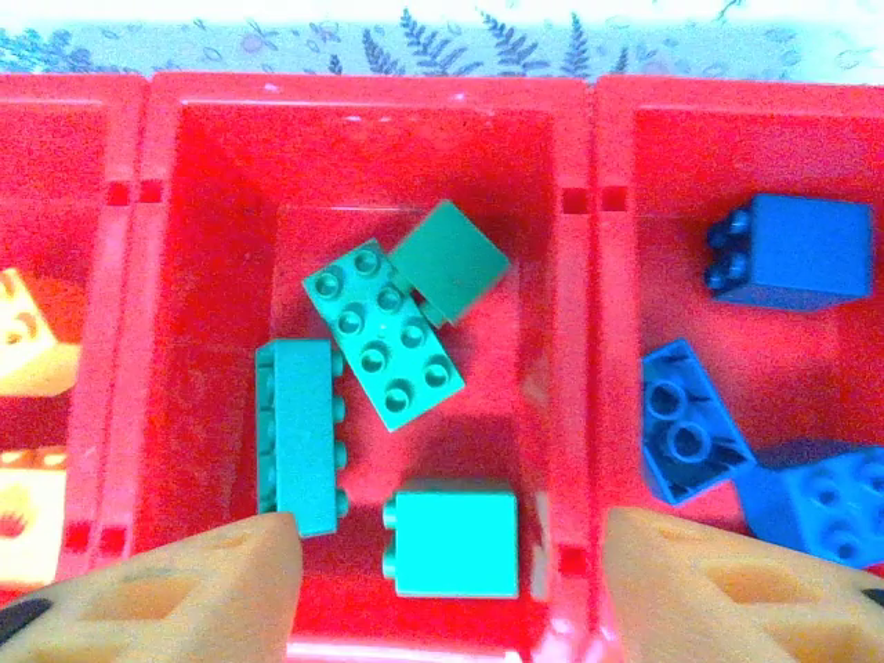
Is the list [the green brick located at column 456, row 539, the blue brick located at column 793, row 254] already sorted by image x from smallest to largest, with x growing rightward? yes
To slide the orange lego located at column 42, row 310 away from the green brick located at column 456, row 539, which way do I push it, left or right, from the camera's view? left
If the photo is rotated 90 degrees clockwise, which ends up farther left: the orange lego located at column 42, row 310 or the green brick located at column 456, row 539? the green brick
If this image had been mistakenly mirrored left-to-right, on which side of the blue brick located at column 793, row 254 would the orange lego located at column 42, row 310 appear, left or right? right
